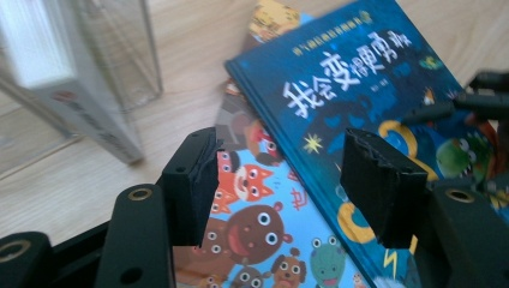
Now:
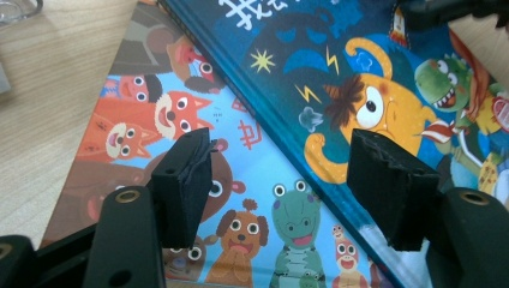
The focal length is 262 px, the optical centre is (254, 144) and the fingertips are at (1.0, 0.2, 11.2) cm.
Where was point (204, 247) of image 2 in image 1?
[262, 279]
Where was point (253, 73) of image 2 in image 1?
[305, 153]
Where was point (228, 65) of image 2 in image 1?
[287, 145]
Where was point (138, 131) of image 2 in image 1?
[224, 194]
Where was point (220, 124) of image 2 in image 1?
[278, 190]
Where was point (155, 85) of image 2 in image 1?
[235, 159]
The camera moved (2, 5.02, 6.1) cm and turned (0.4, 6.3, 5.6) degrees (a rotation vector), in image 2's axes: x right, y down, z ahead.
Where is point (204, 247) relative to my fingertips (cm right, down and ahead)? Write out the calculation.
Match in image 1: (262, 279)
Lens distortion: small
With the camera's turn undone = (262, 279) rotated by (-0.4, -6.3, -5.6) degrees = (246, 281)
Shift in x = 246 − 204 = 42 px
Pixels from centre = 246 − 254 = -8 px
Depth = (focal length × move right − pixels from centre × move ahead) / shift = (262 × 2 − (-8) × 6.1) / 42 = (524 − (-48.8)) / 42 = 572.8 / 42 = 13.6 cm
Right of the camera = (x − centre x) × depth / focal length = (204 − 254) × 13.6 / 262 = -2.6 cm
Down from the camera = (y − centre y) × depth / focal length = (247 − 144) × 13.6 / 262 = 5.3 cm
From the fingertips = (right, down, depth) − fingertips = (-2.6, 5.3, 13.6) − (1.0, 0.2, 11.2) = (-3.6, 5.1, 2.4) cm
If I closed now, would that point be between the fingertips? no
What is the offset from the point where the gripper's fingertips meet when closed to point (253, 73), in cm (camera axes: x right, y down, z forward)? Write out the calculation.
Match in image 1: (305, 153)
Lens distortion: small
With the camera's turn undone = (305, 153) rotated by (-0.4, -6.3, -5.6) degrees = (276, 151)
Shift in y = 151 − 73 = 78 px
Pixels from centre = 151 − 144 = 7 px
Depth = (focal length × move down − pixels from centre × move ahead) / shift = (262 × 5.02 − 7 × 6.1) / 78 = (1315.24 − 42.7) / 78 = 1272.54 / 78 = 16.3 cm
Right of the camera = (x − centre x) × depth / focal length = (253 − 254) × 16.3 / 262 = -0.1 cm
Down from the camera = (y − centre y) × depth / focal length = (73 − 144) × 16.3 / 262 = -4.4 cm
From the fingertips = (right, down, depth) − fingertips = (-0.1, -4.4, 16.3) − (1.0, 0.2, 11.2) = (-1.1, -4.6, 5.1) cm
If I closed now, would that point be between the fingertips? no
